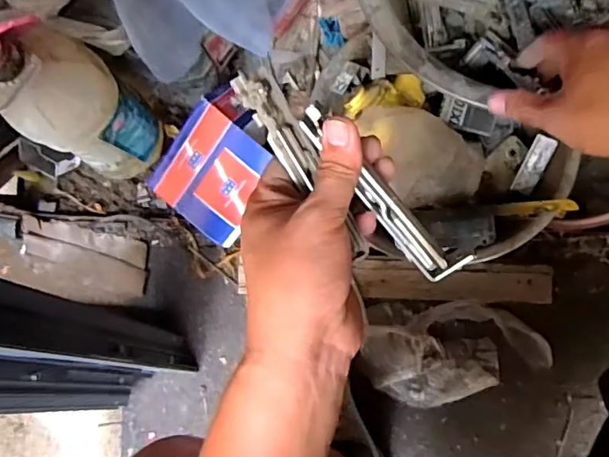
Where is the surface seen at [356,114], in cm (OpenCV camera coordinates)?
(6.8, -14.8, 68.1)

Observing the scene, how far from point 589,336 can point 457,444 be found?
263 millimetres

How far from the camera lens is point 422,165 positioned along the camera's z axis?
67.4cm

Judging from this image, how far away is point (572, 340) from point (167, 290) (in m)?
0.68

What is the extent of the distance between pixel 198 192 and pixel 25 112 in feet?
0.83

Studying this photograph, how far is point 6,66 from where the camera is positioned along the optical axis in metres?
0.62

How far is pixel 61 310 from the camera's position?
57.4cm

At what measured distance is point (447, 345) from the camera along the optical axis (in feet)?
2.63

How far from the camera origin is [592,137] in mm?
374

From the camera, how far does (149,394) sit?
887 mm

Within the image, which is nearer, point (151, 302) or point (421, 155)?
point (421, 155)

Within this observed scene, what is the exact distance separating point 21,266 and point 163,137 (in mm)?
352

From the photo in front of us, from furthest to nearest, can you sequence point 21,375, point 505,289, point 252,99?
point 505,289
point 21,375
point 252,99

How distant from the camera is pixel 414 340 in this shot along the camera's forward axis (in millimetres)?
806

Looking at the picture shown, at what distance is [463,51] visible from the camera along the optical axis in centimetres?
58.5

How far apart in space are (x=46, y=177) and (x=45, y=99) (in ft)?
1.02

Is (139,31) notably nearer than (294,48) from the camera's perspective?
Yes

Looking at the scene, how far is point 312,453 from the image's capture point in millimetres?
289

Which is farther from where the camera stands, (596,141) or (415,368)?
(415,368)

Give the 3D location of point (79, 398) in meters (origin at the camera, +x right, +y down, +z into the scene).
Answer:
(-0.313, 0.237, 0.743)

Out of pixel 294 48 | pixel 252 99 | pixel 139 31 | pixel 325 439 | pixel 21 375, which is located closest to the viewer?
pixel 325 439

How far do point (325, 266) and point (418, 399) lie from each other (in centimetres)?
60.1

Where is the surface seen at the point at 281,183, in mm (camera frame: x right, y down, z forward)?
(-14, -29, 341)
